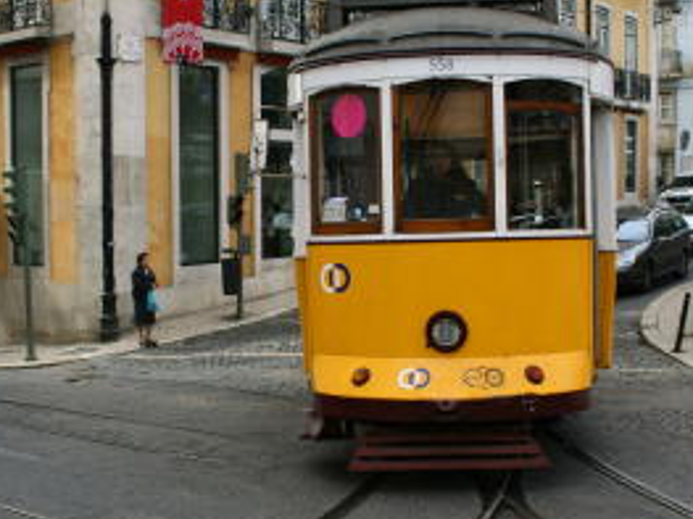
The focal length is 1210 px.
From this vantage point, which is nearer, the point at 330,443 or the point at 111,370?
the point at 330,443

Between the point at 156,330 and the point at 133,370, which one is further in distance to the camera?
the point at 156,330

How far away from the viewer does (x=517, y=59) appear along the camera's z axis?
27.4ft

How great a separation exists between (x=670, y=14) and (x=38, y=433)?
137 feet

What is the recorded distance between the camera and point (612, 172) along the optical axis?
902 centimetres

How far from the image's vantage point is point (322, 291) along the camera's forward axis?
28.2 ft

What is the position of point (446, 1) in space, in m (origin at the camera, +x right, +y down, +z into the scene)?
(0.82, -2.10, 9.83)

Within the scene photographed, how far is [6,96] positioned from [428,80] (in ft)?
53.2

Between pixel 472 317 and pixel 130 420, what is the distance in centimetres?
496

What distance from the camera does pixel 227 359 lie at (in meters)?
16.7

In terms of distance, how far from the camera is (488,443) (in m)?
8.57

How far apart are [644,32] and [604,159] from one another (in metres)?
32.3

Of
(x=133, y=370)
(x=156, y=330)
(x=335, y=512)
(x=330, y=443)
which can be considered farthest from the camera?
(x=156, y=330)

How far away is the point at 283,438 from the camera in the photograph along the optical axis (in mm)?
10453

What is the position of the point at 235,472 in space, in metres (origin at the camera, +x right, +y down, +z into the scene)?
(-0.84, 1.61, 9.14)

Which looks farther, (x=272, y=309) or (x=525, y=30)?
(x=272, y=309)

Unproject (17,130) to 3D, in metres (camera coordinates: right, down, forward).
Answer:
(-6.25, -2.45, 22.83)

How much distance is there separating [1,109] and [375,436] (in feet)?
53.0

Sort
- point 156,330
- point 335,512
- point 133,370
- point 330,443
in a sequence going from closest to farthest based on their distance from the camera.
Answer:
point 335,512 < point 330,443 < point 133,370 < point 156,330

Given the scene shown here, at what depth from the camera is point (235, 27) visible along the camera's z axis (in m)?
22.8

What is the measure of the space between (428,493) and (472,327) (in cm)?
118

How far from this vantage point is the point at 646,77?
39617 millimetres

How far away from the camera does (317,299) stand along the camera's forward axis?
8.67 metres
